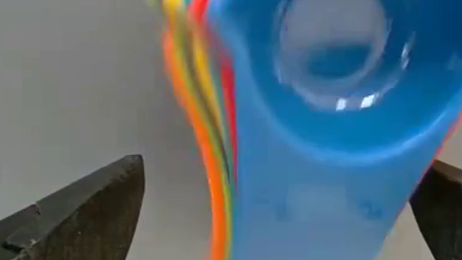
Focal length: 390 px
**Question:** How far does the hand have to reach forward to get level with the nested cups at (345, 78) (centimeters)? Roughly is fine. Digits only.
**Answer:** 2

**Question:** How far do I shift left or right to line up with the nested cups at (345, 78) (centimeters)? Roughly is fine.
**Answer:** 2 right

